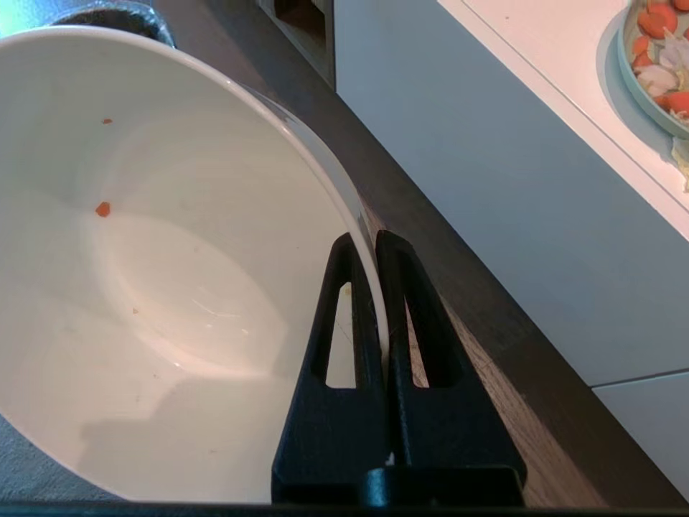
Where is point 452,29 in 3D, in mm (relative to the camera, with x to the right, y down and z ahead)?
(100, -213, 432)

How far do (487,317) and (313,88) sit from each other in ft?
1.726

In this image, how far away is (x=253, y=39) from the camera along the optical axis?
3.078ft

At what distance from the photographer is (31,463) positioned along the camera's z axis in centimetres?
65.3

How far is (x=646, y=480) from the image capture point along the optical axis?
656mm

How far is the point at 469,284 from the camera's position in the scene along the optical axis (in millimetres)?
747

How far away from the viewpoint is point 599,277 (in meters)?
0.452

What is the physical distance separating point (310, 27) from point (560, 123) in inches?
20.26

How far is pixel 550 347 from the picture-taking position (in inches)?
28.06

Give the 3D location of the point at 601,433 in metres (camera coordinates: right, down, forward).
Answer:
(0.373, 0.254, 0.675)

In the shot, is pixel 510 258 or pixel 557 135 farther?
pixel 510 258

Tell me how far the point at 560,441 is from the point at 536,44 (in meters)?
0.542

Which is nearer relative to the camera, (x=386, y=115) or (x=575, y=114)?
(x=575, y=114)

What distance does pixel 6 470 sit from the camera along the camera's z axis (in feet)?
2.133

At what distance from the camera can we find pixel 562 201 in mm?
437

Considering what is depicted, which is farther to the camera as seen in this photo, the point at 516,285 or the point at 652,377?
the point at 516,285

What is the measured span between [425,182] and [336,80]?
0.727 feet

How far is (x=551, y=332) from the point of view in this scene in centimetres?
59.7

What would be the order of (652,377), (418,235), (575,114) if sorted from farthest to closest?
(418,235) > (652,377) > (575,114)

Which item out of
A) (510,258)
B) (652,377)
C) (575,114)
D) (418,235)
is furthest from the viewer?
(418,235)

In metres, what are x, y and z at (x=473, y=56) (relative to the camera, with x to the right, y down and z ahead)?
(0.118, -0.186, 0.429)

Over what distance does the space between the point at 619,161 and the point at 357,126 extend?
0.548 meters

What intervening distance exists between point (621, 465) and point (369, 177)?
583 millimetres
